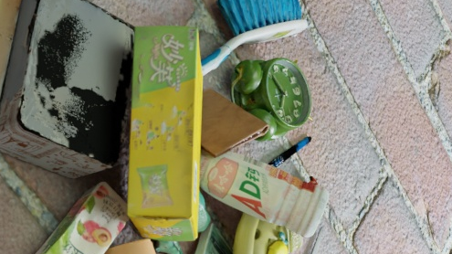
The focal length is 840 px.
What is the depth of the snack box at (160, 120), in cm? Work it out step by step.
Endpoints: (167, 26), (162, 239)
Actual span ≈ 23.7 cm
Span in the image = sqrt((167 - 162)^2 + (239 - 26)^2) = 213 px
Depth = focal length * actual span / span in the image = 840 * 23.7 / 213 = 93.5 cm
